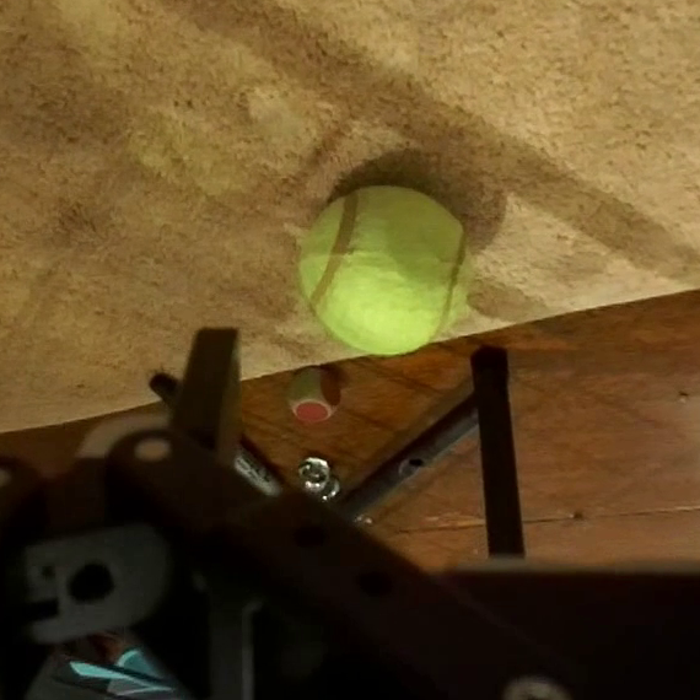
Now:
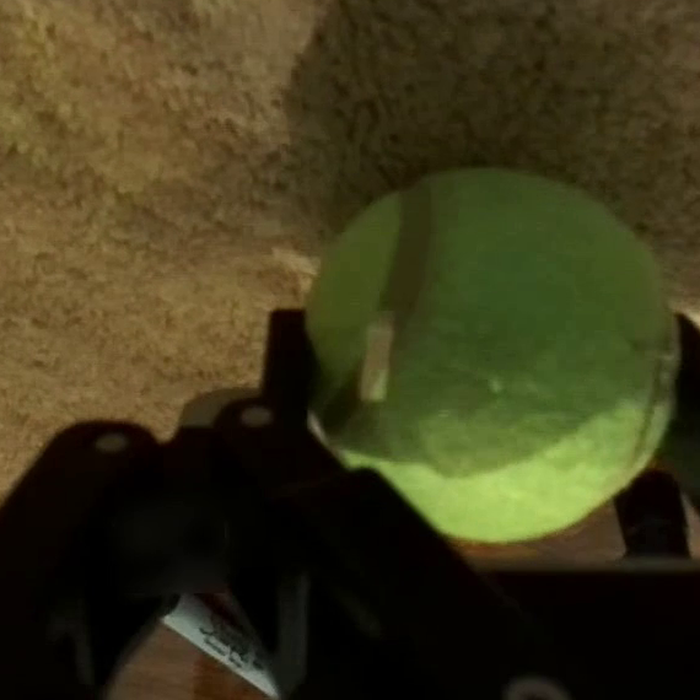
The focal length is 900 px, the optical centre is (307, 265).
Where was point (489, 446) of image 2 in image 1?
[377, 309]
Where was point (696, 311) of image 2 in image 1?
[496, 255]
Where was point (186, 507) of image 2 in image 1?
on the gripper
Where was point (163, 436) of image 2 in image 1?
[223, 325]
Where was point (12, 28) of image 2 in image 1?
[166, 122]
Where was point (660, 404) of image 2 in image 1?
[456, 286]
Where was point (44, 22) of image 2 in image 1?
[181, 120]
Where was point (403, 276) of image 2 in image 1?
[343, 238]
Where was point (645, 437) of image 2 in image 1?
[450, 300]
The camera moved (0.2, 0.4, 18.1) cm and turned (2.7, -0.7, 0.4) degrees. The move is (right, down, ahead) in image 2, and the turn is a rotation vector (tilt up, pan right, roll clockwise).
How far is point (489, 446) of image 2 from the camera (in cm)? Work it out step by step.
In image 1: (377, 309)
Lens distortion: small
With the camera's turn undone = (377, 309) rotated by (-2.7, 0.7, -0.4) degrees = (389, 351)
Parallax in x = 389 - 489 = -100 px
Pixels from centre = 389 - 307 = 82 px
Depth = (focal length * move right - pixels from centre * move ahead) / parallax = (900 * 0.2 - 82 * 18.1) / (-100) = (180 - 1484.2) / (-100) = -1304.2 / (-100) = 13.0 cm
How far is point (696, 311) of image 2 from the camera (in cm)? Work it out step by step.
In image 1: (496, 255)
Lens distortion: small
With the camera's turn undone = (496, 255) rotated by (-2.7, 0.7, -0.4) degrees = (508, 296)
Parallax in x = 508 - 696 = -188 px
Pixels from centre = 508 - 307 = 201 px
Depth = (focal length * move right - pixels from centre * move ahead) / parallax = (900 * 0.2 - 201 * 18.1) / (-188) = (180 - 3638.1) / (-188) = -3458.1 / (-188) = 18.4 cm
